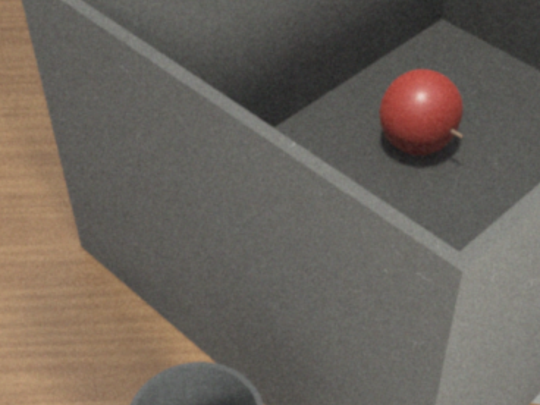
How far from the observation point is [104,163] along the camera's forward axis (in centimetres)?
56.3

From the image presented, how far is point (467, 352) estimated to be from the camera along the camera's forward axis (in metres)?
0.422

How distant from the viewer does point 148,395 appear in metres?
0.471

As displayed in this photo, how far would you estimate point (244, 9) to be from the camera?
65.5 cm
